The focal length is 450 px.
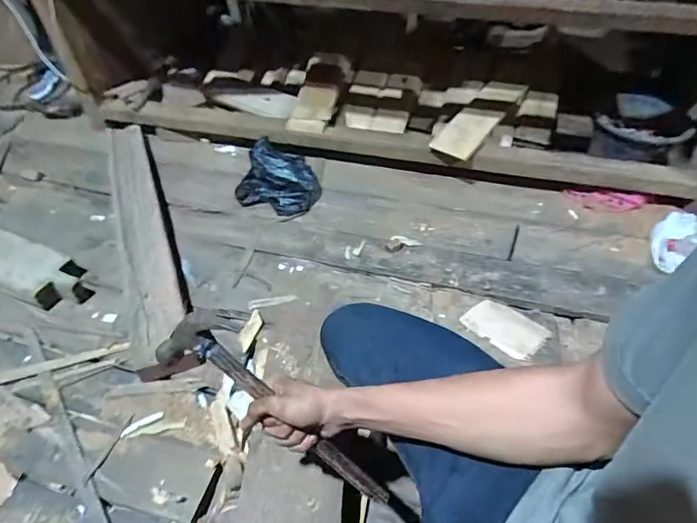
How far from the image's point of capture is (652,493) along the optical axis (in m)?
0.255

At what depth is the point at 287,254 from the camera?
1058 millimetres

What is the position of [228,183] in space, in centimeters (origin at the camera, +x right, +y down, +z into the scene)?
(-34.1, -22.0, 126.8)

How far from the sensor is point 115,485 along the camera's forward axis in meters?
0.691

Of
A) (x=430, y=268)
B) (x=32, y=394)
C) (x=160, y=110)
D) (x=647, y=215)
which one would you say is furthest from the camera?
(x=160, y=110)

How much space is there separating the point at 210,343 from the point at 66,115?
55.07 inches

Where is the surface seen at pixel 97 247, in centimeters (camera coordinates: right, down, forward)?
(-59.9, -3.3, 106.4)

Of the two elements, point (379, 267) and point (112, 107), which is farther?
point (112, 107)

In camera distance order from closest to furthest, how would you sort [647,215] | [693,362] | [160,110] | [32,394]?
[693,362] < [32,394] < [647,215] < [160,110]

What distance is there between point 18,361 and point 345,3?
100.3 centimetres

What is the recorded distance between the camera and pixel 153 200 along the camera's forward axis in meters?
1.133

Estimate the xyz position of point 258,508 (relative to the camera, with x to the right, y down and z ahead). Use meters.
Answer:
(-0.125, 0.341, 0.617)

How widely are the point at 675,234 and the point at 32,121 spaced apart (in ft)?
6.467

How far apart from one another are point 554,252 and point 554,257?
0.017 meters

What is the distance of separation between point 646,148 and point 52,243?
150.7cm

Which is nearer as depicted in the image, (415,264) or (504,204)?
(415,264)

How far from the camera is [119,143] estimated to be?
1.333m

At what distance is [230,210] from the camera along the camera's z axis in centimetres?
120.9

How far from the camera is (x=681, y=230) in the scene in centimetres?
106.1

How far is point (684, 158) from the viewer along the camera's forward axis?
1096 millimetres

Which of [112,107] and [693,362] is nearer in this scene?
[693,362]

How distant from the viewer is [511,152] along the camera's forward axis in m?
1.172

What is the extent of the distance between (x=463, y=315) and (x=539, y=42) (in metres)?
1.223
